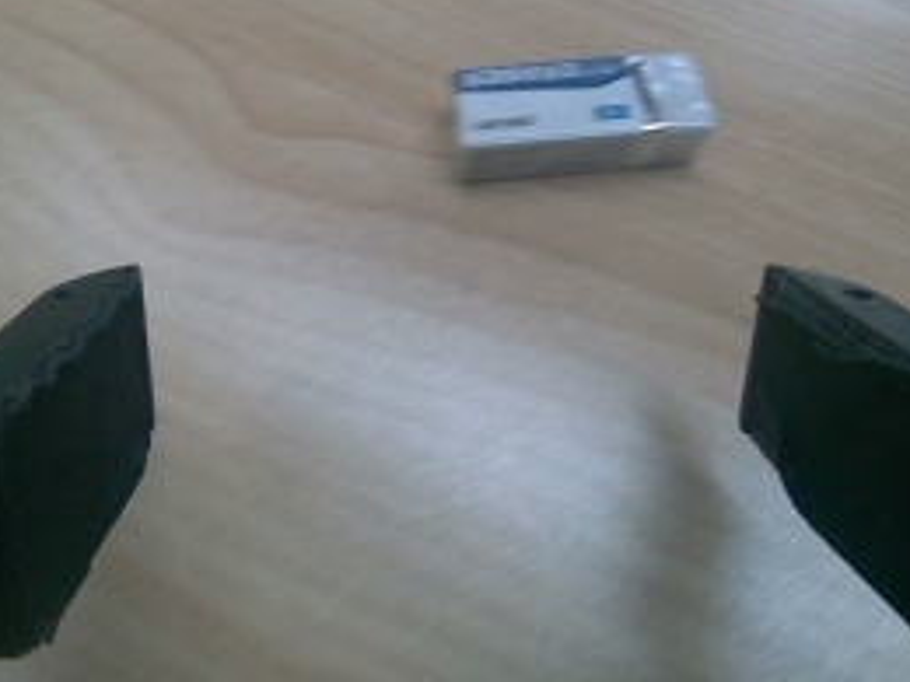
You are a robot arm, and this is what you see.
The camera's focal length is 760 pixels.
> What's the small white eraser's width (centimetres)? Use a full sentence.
To grasp the small white eraser, the gripper must open about 1.9 cm.
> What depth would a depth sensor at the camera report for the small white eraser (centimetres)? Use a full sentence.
The small white eraser has a depth from the camera of 12.8 cm.
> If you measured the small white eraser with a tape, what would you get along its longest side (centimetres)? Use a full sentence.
Based on the photo, the length of the small white eraser is estimated at 4.3 cm.
